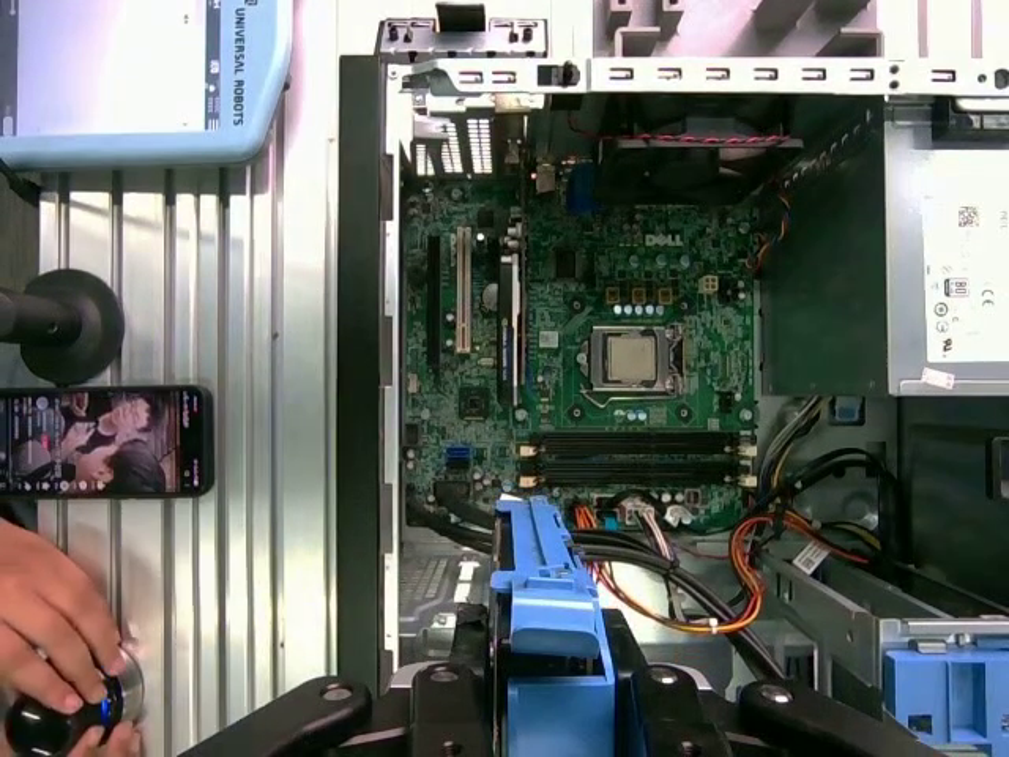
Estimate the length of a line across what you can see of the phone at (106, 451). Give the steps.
True span ≈ 7.5 cm
Opposite edges: (106, 388), (106, 494)
Span in pixels = 494 - 388 = 106 px
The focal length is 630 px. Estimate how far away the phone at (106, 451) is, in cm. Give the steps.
Distance = focal length · true span / span in pixels = 630 · 7.5 / 106 = 44.6 cm
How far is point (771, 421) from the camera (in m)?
0.445
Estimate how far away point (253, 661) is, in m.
0.450
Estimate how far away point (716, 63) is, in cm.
28.1
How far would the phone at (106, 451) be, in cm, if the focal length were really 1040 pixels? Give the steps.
Distance = focal length · true span / span in pixels = 1040 · 7.5 / 106 = 73.6 cm
